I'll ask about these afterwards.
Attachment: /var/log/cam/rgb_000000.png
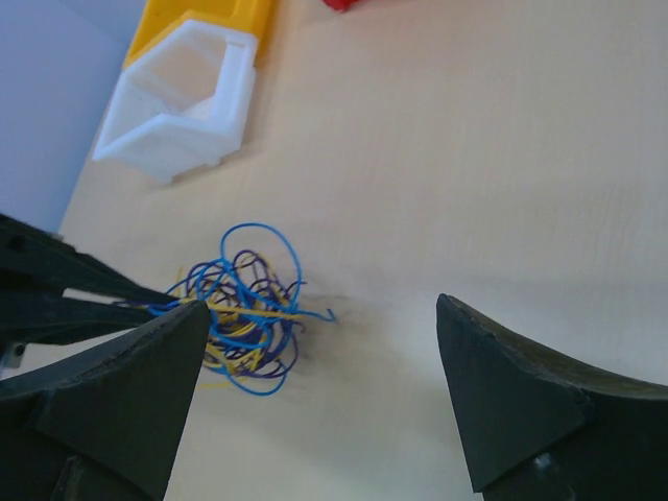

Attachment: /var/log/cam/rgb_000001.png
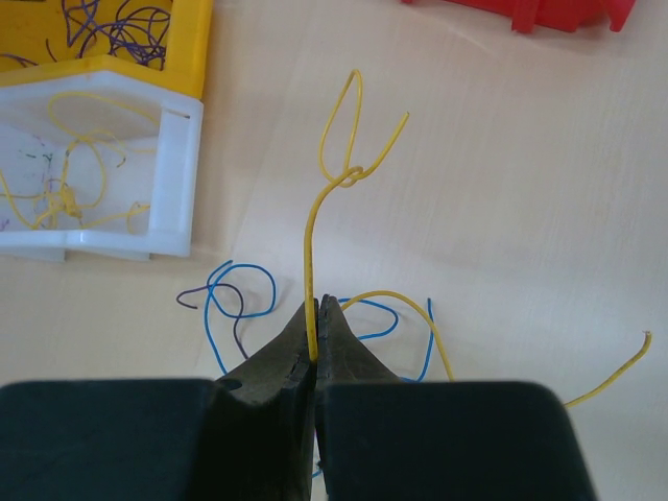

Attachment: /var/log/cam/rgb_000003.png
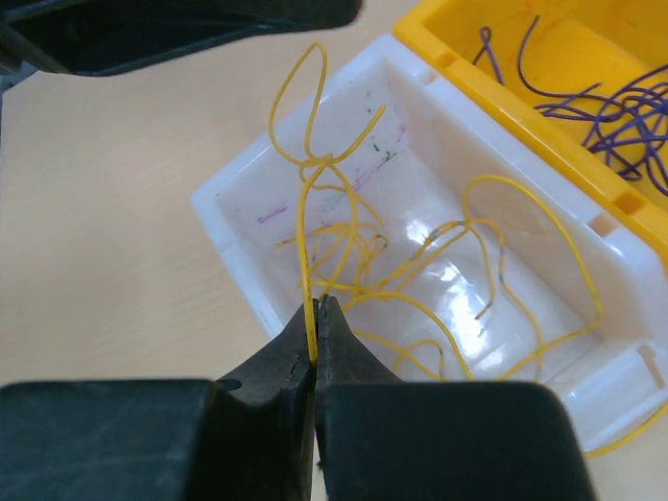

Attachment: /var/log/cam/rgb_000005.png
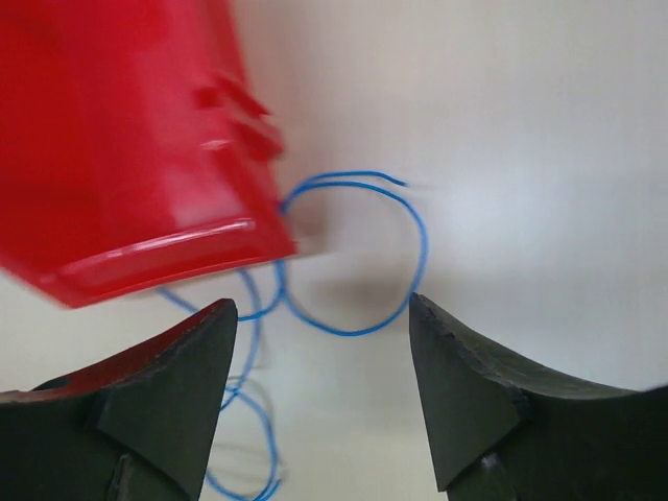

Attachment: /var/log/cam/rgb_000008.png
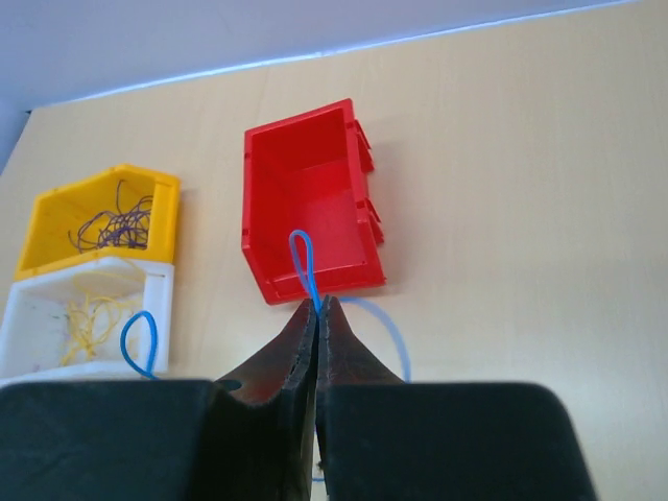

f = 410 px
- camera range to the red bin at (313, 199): 47 centimetres
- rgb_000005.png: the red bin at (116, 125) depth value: 22 centimetres
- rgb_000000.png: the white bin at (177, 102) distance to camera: 51 centimetres
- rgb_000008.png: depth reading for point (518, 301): 36 centimetres
